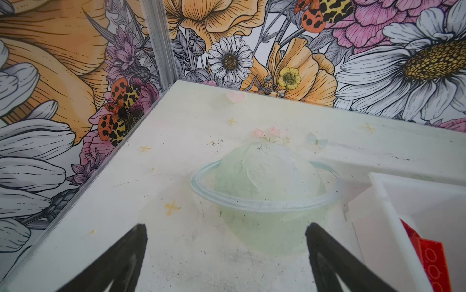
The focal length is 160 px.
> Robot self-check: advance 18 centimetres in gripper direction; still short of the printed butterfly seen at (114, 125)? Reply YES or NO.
YES
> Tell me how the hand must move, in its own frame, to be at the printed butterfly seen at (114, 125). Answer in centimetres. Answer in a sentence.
Measured from the fingertips in the gripper's own frame, the printed butterfly seen at (114, 125) lies 25.2 centimetres left, 4.6 centimetres down and 27.8 centimetres forward.
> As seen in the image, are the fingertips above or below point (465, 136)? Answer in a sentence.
In the image, the fingertips are below point (465, 136).
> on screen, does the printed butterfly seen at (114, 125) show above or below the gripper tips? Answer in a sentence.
In the picture, the printed butterfly seen at (114, 125) is above the gripper tips.
